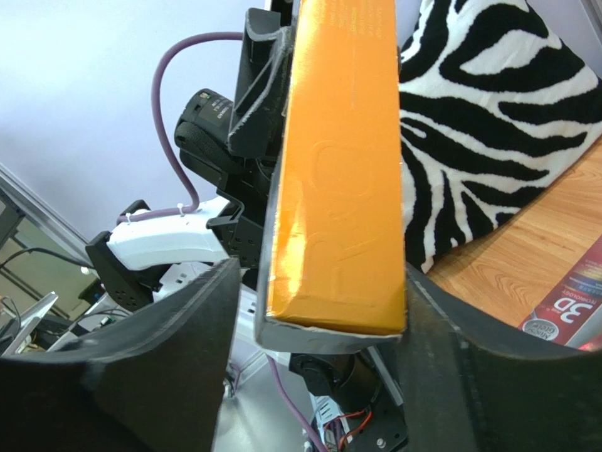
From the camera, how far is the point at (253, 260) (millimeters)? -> 380 millimetres
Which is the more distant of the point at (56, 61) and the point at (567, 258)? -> the point at (56, 61)
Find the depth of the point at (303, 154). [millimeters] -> 124 millimetres
